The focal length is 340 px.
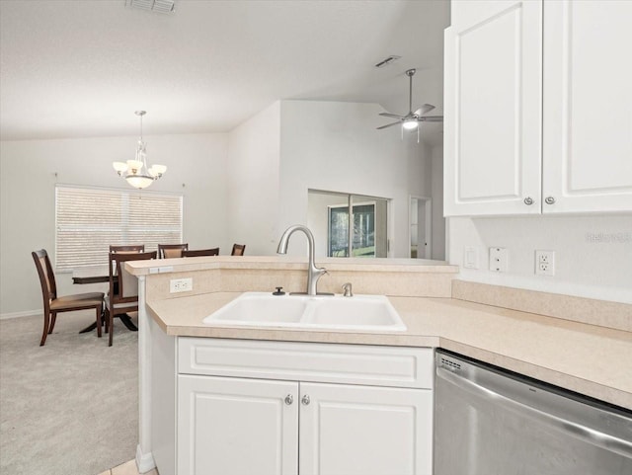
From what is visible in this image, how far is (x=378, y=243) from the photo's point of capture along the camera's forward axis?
246 inches

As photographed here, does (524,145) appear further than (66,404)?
No

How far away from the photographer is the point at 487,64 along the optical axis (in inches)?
52.5

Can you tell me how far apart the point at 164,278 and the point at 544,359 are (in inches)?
63.0

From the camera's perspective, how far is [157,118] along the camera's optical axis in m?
4.86

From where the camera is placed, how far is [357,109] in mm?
5605

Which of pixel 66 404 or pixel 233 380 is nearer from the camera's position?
pixel 233 380

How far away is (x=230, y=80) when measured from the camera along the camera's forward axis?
388cm

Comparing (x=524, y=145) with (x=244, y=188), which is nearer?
(x=524, y=145)

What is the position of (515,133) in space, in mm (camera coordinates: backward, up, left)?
(-1265, 383, -739)

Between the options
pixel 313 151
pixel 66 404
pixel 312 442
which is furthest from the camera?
pixel 313 151

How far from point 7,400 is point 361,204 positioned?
193 inches

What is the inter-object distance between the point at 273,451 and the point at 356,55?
365 cm

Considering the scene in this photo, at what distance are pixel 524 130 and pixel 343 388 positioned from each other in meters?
1.13

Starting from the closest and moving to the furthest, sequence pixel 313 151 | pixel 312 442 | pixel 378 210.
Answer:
pixel 312 442
pixel 313 151
pixel 378 210

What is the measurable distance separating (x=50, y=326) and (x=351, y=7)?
14.8ft

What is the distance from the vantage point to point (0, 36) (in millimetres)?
2395

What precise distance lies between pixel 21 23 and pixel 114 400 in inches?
104

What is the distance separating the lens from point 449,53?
4.76 feet

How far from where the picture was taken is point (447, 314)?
146 cm

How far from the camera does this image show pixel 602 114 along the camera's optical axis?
1.07 meters

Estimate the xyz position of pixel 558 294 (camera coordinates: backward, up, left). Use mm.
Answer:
(-1424, -238, -1009)

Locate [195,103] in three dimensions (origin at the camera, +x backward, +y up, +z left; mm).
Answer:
(-4422, 1736, 1564)
